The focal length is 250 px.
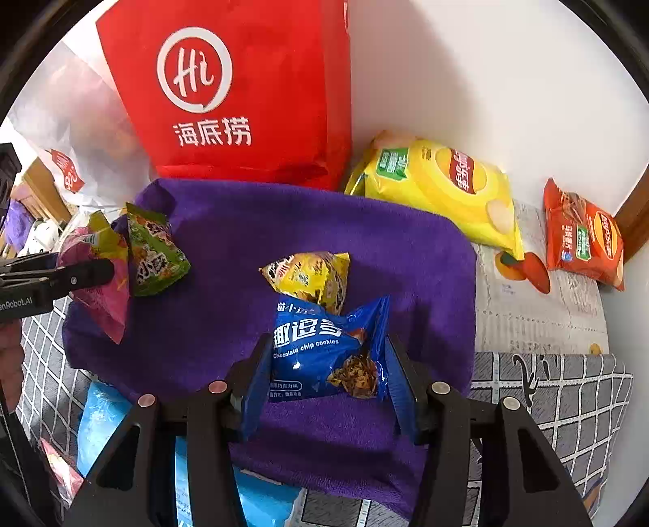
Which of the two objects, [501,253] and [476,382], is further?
[501,253]

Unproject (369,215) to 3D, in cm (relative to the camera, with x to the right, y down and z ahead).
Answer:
(3.2, -4.9, 19.9)

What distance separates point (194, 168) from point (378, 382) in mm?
259

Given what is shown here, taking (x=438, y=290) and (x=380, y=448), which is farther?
(x=438, y=290)

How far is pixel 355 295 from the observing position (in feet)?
0.61

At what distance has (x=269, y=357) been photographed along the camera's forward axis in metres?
0.10

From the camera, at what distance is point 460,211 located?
19.6 centimetres

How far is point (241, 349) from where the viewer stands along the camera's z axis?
0.17 m

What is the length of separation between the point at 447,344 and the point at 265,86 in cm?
21.0

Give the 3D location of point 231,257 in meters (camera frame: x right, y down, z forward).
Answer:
(-0.086, -0.016, 0.206)

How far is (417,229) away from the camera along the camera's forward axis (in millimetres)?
189

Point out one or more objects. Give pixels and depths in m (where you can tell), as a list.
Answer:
- pink packet [102,292]
- purple towel [252,219]: 0.224 m
- small yellow packet [312,276]: 0.140 m
- green packet [154,251]: 0.169 m
- blue chocolate chip cookie packet [325,345]: 0.102 m
- red shopping bag [243,93]: 0.140 m

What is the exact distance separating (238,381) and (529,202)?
0.38 meters

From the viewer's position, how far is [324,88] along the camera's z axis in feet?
0.42

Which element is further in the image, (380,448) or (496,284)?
(496,284)

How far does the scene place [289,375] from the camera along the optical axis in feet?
0.33

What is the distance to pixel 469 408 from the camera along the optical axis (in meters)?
0.06

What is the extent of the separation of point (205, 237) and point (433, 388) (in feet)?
0.74
